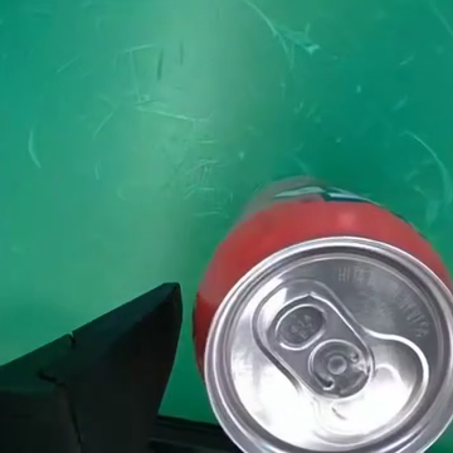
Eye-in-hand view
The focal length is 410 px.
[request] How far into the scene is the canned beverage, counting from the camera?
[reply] 9.4cm
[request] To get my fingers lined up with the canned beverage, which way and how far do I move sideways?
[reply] 0.3cm to the right
